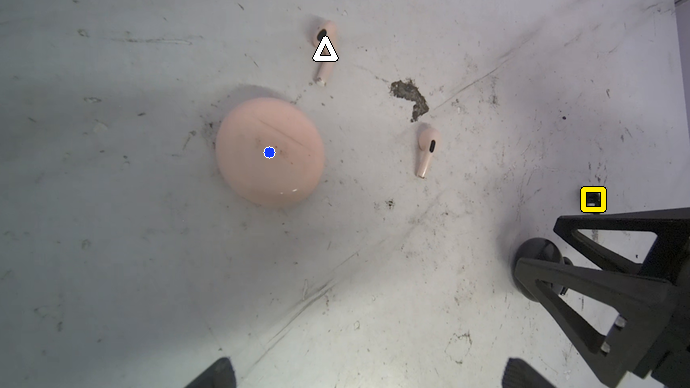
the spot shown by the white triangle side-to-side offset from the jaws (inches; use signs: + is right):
-1.1
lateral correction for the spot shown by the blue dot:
left
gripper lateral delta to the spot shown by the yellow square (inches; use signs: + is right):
8.9
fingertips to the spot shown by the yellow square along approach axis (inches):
7.6
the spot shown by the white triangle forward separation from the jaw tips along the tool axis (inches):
4.7
